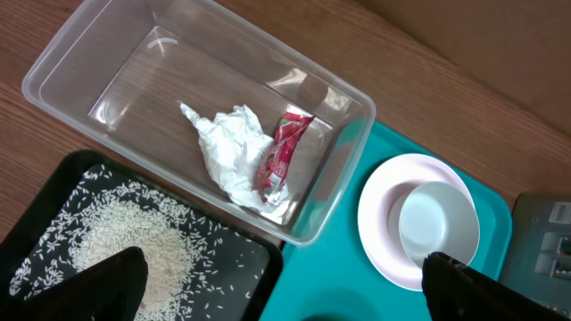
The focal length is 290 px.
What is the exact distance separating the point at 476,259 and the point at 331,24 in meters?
0.43

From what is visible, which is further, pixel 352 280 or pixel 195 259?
pixel 352 280

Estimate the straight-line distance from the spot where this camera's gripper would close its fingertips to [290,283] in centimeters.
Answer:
30.5

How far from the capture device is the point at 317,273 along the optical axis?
38.3 cm

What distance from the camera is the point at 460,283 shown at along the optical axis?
7.6 cm

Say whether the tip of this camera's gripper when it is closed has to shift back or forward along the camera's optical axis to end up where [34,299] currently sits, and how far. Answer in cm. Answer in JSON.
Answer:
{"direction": "back", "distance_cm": 3.5}

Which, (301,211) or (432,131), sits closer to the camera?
(301,211)

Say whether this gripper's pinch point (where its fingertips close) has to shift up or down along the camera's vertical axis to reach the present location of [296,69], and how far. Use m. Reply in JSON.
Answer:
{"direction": "up", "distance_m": 0.141}

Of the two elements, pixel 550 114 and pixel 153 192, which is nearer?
pixel 153 192

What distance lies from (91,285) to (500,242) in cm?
54.1

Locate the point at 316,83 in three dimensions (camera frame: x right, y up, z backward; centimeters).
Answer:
(3.5, 9.3, -34.2)

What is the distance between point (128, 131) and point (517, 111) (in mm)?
625

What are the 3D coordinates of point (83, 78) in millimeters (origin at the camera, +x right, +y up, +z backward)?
(-226, 94, -320)

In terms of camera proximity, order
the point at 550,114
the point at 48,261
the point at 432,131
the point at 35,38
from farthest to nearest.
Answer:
the point at 550,114, the point at 432,131, the point at 35,38, the point at 48,261

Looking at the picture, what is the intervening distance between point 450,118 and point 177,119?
0.42 m

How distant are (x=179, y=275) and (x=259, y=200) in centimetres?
13.1

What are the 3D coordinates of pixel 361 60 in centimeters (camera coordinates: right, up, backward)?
(11.9, 16.0, -45.5)

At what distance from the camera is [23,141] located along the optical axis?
1.115ft

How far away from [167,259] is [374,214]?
10.92 inches

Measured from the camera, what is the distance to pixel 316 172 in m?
0.41

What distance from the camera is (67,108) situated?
1.039ft

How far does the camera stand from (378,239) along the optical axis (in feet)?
1.31

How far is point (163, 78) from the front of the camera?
0.38 meters

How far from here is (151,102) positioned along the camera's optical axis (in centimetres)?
37.6

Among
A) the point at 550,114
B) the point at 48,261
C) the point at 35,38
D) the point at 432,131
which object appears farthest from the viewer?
the point at 550,114

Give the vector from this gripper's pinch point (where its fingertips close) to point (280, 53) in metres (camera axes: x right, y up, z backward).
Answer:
(-0.005, 0.155, -0.231)

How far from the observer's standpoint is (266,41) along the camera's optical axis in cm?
32.1
